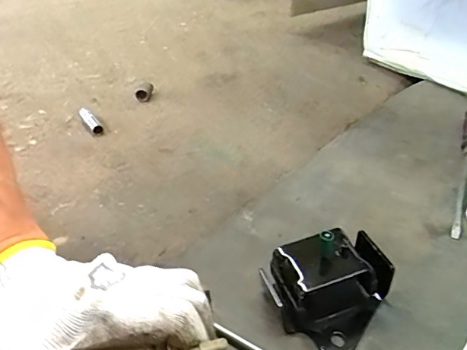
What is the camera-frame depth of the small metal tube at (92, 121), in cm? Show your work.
Edges: (79, 108), (101, 135)
Physical size across the line of sight: about 5.9 cm
Size in the image = sqrt((101 - 79)^2 + (135 - 108)^2) = 35 px
Focal length: about 450 px
Distance from the camera = focal length * physical size / size in the image = 450 * 5.9 / 35 = 75.9 cm
